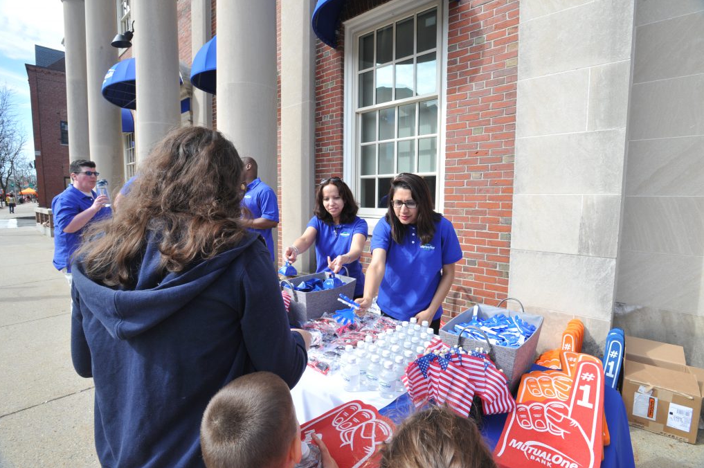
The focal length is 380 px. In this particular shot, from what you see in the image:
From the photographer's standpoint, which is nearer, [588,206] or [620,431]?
[620,431]

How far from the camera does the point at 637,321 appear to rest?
3556 mm

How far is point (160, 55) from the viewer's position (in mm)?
6891

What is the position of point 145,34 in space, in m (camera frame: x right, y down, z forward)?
(-3.72, -3.60, 6.77)

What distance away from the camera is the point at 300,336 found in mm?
1374

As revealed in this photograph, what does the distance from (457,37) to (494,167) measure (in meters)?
1.69

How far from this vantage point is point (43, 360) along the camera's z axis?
417 cm

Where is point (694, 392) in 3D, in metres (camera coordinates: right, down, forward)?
(2.51, 1.16, 2.76)

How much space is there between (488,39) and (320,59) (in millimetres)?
2807

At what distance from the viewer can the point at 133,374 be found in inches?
41.8

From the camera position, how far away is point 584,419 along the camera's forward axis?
1392 millimetres

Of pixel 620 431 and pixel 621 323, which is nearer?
pixel 620 431

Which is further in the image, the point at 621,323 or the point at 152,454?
the point at 621,323

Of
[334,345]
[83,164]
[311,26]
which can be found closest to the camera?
[334,345]

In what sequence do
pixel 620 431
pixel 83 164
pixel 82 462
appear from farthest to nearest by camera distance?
pixel 83 164 → pixel 82 462 → pixel 620 431

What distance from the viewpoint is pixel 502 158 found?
167 inches

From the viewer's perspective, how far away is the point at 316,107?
20.6 ft

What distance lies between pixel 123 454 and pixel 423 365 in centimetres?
105

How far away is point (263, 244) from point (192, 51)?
9.27 metres

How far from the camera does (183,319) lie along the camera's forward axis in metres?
1.02

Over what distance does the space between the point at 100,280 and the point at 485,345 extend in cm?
150

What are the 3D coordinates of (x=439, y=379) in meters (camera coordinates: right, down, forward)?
(0.34, 0.56, 1.45)

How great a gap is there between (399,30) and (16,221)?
31668 millimetres
